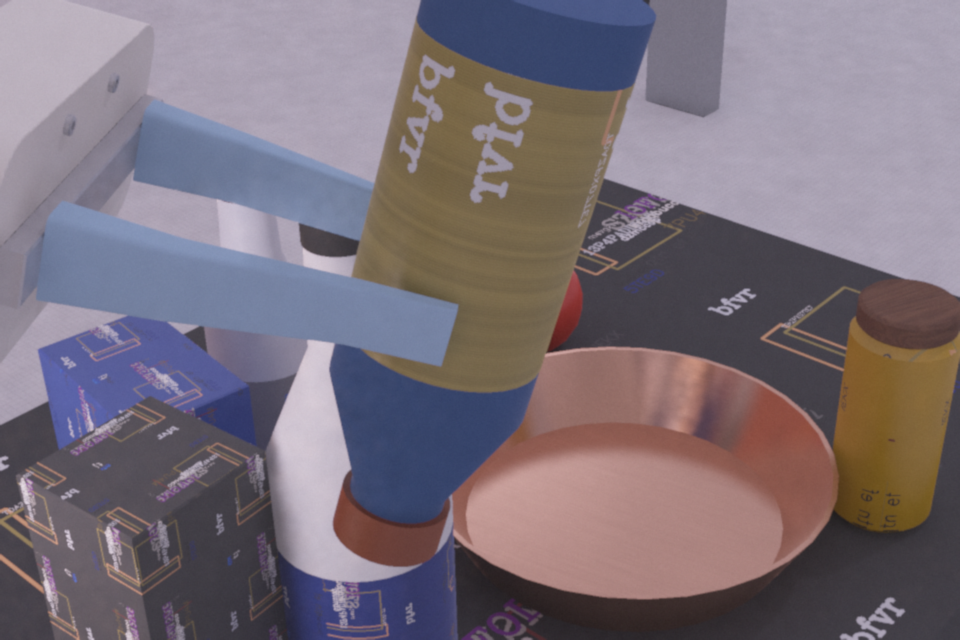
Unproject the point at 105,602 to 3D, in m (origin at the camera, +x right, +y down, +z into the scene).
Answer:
(-0.144, 0.109, 0.524)

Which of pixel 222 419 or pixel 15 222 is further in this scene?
pixel 222 419

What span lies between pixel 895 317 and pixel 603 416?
22.3 centimetres

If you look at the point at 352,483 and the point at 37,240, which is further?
the point at 352,483

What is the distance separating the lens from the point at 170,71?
320.9 cm

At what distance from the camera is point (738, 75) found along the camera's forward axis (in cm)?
311.9

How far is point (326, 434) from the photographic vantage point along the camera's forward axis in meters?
0.522

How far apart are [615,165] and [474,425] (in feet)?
7.909

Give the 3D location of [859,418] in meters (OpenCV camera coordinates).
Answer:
(0.212, 0.055, 0.760)

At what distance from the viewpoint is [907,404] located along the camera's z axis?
0.741 meters

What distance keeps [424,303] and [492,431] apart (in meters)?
0.044

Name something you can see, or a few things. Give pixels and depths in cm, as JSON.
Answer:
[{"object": "pan", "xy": [646, 491], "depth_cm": 82.5}, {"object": "jar", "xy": [895, 403], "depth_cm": 74.2}]

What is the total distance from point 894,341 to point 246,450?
0.369 meters

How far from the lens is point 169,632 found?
1.712ft

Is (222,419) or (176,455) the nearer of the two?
(176,455)

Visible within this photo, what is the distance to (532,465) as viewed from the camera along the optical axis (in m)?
0.850

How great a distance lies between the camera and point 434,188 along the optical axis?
305 mm

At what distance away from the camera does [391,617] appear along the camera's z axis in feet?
1.822
